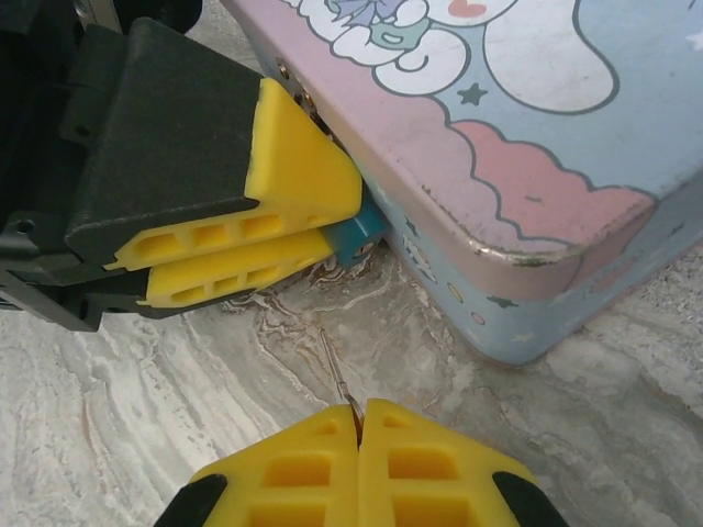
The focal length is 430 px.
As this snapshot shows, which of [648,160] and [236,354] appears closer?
[648,160]

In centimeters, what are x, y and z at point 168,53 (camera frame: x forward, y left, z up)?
(10.0, 4.4, 5.0)

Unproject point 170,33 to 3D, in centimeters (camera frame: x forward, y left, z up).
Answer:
(10.3, 4.4, 5.6)

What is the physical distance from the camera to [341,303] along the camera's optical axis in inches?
6.45

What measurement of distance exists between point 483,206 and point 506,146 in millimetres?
13

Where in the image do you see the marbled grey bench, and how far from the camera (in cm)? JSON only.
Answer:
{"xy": [164, 384], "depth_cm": 17.1}

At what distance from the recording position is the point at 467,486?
0.06 meters

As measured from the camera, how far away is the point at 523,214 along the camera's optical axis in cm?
7.1

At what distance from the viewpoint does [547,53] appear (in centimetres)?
8.3

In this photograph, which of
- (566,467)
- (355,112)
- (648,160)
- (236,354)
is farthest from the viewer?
(236,354)

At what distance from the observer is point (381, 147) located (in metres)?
0.09

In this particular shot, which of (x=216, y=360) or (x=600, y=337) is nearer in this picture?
(x=600, y=337)

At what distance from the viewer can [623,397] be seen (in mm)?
124

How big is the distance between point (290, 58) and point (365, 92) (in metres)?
0.03

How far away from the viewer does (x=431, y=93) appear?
0.09 meters

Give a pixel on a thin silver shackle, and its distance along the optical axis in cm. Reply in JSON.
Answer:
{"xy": [332, 360], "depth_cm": 15.5}

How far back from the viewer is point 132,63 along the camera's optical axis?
97mm

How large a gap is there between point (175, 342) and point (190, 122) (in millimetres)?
112

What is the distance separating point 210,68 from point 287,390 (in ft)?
0.35
